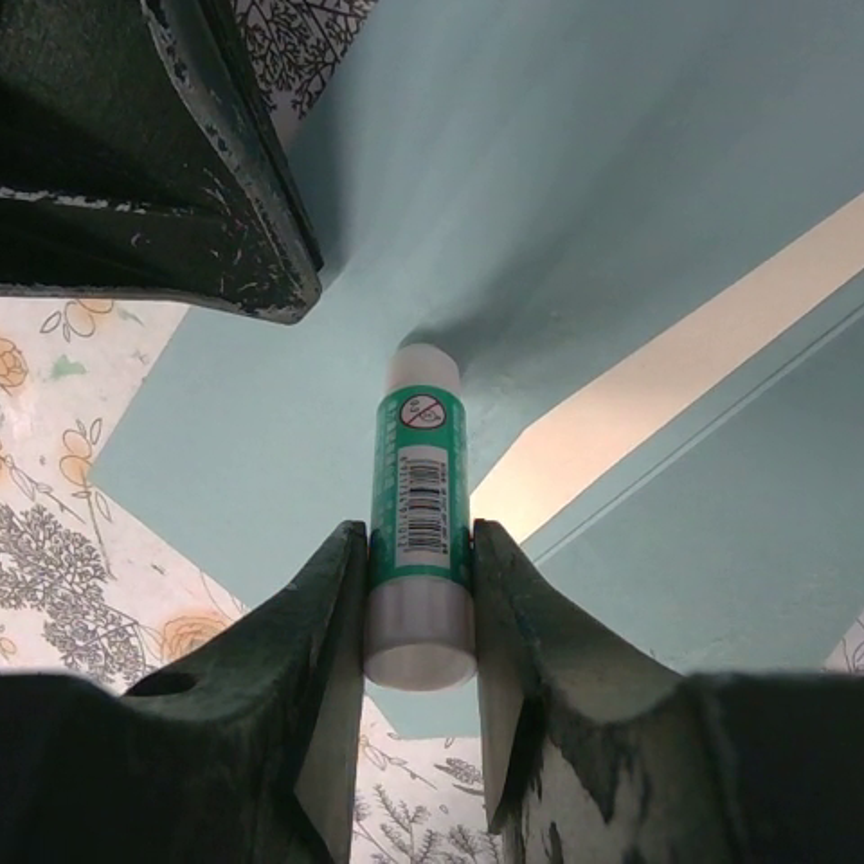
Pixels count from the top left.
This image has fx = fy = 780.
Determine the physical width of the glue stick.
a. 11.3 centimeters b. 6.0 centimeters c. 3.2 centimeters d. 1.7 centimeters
d
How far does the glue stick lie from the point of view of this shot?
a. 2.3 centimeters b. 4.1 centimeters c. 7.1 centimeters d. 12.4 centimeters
d
